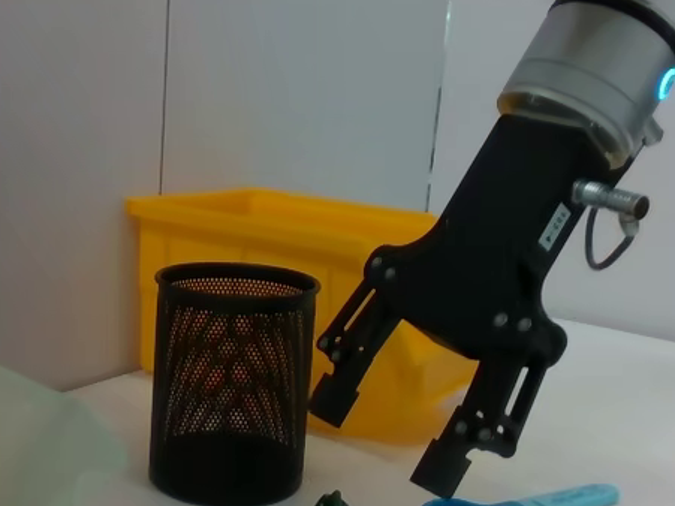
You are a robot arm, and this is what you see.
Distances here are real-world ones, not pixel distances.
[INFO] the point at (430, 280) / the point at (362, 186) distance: 50 centimeters
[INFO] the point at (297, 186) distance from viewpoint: 76 centimeters
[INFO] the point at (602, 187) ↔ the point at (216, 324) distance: 18 centimeters
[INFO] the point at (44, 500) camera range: 37 centimeters
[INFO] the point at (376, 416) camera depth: 52 centimeters
